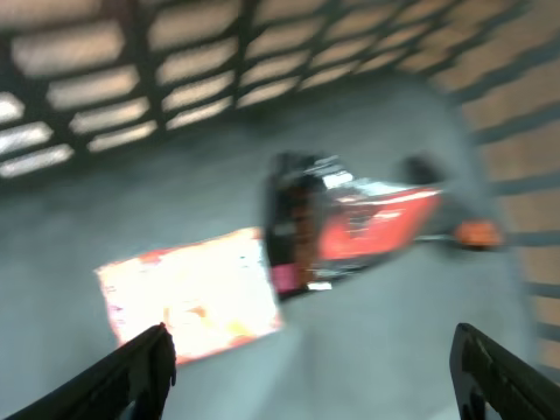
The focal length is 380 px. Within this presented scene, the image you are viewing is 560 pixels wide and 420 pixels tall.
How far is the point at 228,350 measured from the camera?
0.208 metres

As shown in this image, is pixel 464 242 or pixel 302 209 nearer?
pixel 302 209

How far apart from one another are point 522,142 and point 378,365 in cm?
16.0

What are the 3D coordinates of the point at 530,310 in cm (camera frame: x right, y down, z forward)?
(17.0, 6.9, 24.1)

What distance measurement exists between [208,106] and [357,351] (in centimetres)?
16.3

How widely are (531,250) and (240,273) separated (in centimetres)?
18.4

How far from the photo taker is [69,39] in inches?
4.39

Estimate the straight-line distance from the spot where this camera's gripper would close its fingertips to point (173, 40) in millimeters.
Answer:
106

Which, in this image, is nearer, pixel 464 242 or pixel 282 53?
pixel 282 53

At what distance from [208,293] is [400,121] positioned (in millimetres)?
158

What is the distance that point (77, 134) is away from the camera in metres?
0.166

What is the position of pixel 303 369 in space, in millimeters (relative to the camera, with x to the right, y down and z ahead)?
(14, 92, 217)

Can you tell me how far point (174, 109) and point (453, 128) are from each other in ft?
0.574

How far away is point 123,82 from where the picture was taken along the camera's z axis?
0.467ft

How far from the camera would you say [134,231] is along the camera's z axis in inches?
7.92

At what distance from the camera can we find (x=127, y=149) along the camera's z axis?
196 millimetres

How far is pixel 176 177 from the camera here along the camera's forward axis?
20.7 centimetres

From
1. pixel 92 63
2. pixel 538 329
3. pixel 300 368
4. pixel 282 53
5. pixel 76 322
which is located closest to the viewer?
pixel 92 63

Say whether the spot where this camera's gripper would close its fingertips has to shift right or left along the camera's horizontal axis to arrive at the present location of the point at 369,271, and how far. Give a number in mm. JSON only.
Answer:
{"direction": "right", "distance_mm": 48}

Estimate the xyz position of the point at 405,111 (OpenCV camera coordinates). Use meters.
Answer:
(0.082, -0.064, 0.240)

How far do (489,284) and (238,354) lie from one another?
174 millimetres

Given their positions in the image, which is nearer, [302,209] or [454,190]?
[302,209]

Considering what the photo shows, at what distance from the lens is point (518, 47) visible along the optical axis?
0.617 ft

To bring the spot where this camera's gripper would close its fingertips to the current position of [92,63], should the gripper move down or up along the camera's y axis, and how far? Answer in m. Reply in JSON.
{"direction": "up", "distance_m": 0.081}

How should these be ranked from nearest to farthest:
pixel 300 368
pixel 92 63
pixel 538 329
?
pixel 92 63
pixel 300 368
pixel 538 329

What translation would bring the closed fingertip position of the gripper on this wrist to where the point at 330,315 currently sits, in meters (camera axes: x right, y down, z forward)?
(0.023, 0.029, 0.128)

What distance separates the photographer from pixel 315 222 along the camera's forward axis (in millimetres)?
218
